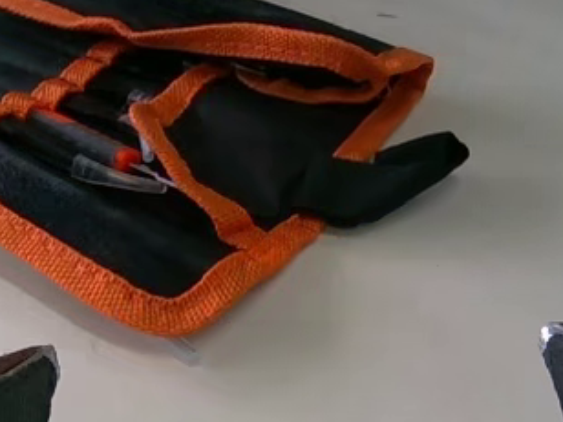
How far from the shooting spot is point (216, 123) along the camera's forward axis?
0.700ft

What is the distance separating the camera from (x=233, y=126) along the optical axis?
21.3 cm

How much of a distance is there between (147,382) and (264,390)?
25 millimetres

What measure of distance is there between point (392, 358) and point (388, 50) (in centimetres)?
11.5

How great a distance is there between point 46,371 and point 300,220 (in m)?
0.106

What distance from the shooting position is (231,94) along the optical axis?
0.736 feet

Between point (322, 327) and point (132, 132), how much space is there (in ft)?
0.283

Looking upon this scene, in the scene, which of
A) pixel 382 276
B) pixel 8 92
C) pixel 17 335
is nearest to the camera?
pixel 17 335

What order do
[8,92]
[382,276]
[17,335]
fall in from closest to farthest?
[17,335], [382,276], [8,92]

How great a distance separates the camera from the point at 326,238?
19.1cm

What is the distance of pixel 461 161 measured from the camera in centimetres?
21.1

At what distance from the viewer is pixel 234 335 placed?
15.9cm

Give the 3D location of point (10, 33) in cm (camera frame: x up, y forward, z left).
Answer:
(6.0, 24.5, 9.2)

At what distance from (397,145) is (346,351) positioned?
2.87 inches

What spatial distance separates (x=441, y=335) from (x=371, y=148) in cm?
6.9

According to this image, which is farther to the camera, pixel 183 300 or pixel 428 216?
pixel 428 216

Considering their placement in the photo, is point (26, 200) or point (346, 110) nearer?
point (26, 200)

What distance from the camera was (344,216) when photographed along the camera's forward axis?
0.630ft

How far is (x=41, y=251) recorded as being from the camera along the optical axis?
0.163 m

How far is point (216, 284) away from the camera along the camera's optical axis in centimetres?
16.5

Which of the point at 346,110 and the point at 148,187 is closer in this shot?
the point at 148,187

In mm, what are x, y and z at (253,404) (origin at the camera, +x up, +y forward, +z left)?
(-40, 146, 6)

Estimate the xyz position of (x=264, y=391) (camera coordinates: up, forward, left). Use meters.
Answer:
(-0.038, 0.149, 0.004)
